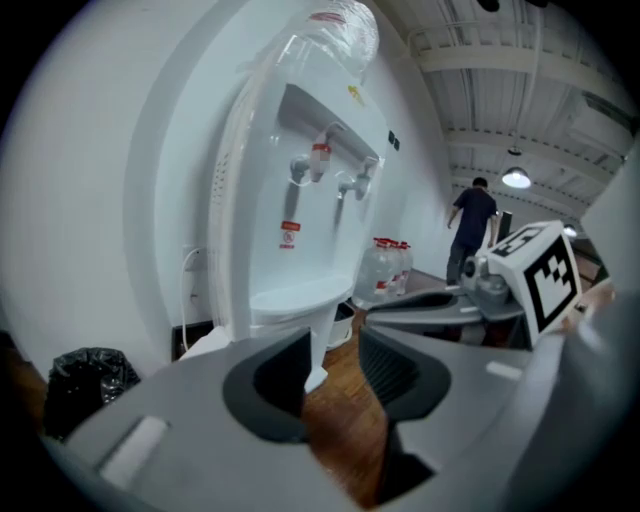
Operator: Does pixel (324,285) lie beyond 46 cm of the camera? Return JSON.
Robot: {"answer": false}
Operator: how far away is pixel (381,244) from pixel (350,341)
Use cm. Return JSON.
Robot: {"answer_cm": 64.0}
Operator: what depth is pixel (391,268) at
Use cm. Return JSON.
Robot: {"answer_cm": 94.0}
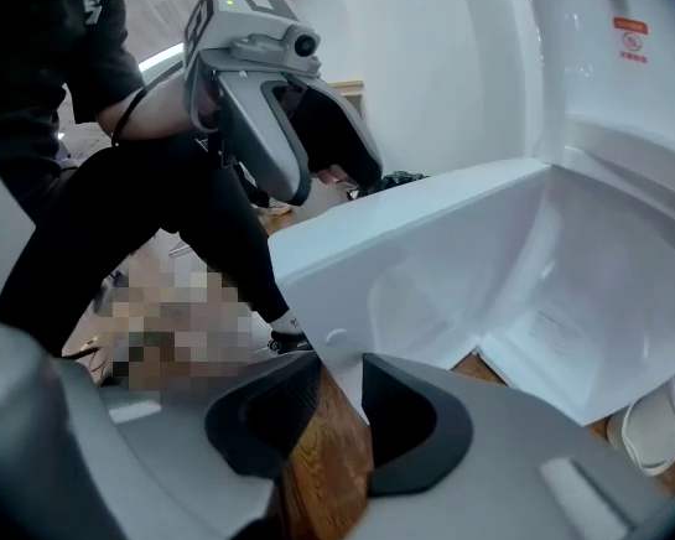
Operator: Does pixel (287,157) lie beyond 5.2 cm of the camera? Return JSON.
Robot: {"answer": true}
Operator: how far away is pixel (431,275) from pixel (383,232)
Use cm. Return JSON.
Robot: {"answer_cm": 4.2}
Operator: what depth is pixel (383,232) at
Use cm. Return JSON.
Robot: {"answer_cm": 7.8}
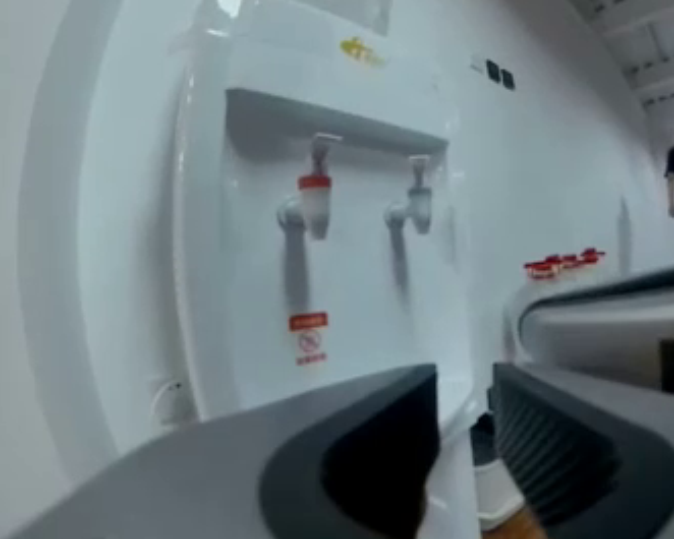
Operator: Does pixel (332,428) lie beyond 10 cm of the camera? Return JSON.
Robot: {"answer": false}
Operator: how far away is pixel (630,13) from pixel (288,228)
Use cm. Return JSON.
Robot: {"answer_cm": 357.7}
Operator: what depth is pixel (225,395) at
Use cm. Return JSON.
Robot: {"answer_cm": 20.7}
